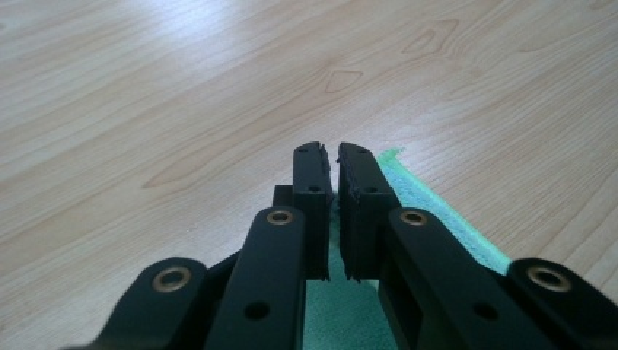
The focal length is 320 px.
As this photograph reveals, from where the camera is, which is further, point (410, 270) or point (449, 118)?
point (449, 118)

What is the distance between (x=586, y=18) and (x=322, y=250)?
1.023 feet

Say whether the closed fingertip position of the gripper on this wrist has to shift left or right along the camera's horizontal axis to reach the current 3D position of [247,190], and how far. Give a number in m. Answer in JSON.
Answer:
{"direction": "left", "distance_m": 0.045}

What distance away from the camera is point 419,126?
201 millimetres

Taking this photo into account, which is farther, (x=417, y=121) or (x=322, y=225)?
(x=417, y=121)

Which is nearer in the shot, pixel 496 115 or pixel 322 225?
pixel 322 225

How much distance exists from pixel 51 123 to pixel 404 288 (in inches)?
8.68

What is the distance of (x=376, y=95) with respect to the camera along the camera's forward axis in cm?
21.0

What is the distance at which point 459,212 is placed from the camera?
0.582 ft

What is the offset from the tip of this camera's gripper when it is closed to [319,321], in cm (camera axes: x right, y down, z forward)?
(-0.5, 6.4, 3.8)

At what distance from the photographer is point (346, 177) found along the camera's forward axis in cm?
9.6

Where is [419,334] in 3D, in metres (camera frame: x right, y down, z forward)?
(0.023, 0.033, 0.065)

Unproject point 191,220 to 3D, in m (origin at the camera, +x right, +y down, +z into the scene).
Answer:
(-0.062, 0.025, 0.169)

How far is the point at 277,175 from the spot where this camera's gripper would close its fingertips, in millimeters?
75

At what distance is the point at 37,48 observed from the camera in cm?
21.4

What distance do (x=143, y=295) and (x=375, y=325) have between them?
12.3cm

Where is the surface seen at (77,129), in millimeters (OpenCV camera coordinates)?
(-139, -27, 189)

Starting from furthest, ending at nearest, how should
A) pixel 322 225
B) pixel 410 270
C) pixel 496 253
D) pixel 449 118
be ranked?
pixel 449 118 → pixel 496 253 → pixel 322 225 → pixel 410 270

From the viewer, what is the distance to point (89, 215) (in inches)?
6.59

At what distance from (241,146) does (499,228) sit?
15.4 cm

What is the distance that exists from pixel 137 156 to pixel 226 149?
51 millimetres

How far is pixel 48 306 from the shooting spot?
0.486 feet

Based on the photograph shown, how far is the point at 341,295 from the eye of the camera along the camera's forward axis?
15.6 cm

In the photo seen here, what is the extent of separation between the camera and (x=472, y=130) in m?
0.202

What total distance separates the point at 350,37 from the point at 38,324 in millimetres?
247

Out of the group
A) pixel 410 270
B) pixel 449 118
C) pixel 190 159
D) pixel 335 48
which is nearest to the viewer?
pixel 410 270

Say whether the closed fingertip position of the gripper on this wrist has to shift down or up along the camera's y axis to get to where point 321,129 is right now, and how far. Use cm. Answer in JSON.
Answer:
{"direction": "up", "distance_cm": 3.5}
